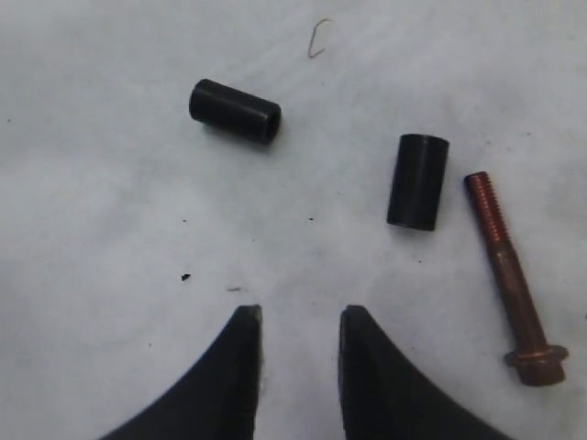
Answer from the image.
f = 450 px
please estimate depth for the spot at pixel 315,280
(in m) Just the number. 0.18
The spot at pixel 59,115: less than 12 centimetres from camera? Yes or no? no
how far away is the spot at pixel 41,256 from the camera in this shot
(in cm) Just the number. 21
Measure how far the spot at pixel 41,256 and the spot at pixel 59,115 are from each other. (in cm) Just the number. 7
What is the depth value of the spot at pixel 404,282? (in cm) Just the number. 17
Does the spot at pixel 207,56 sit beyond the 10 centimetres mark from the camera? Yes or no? yes
